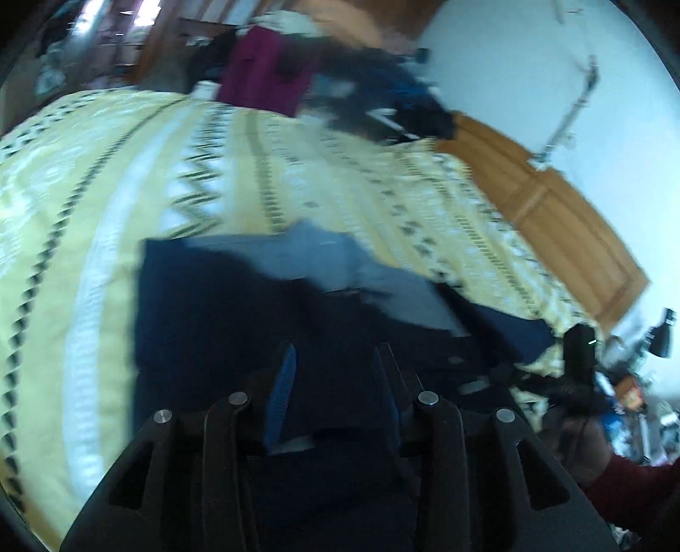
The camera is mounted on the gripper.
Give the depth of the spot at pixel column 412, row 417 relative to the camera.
6.9 centimetres
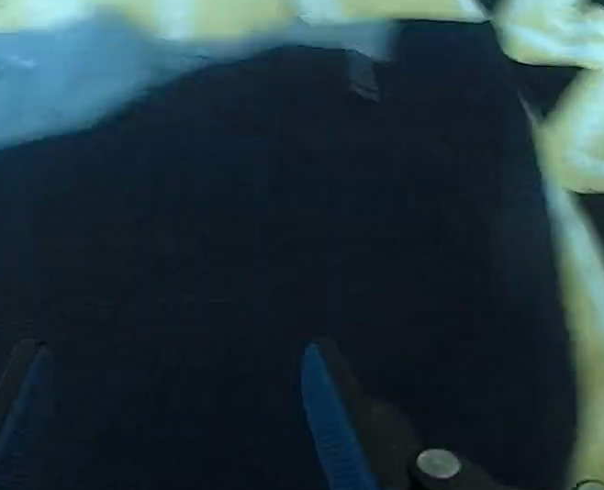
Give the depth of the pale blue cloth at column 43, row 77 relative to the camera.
30.6 centimetres
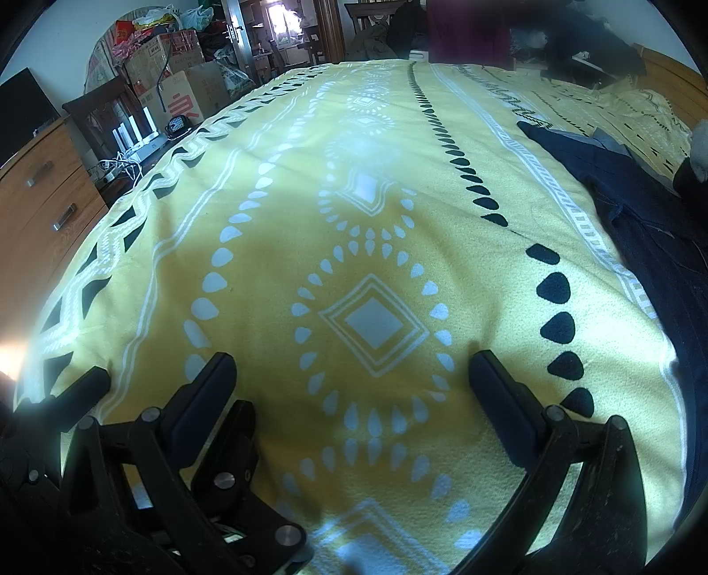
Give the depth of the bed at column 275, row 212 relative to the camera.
19.2 centimetres
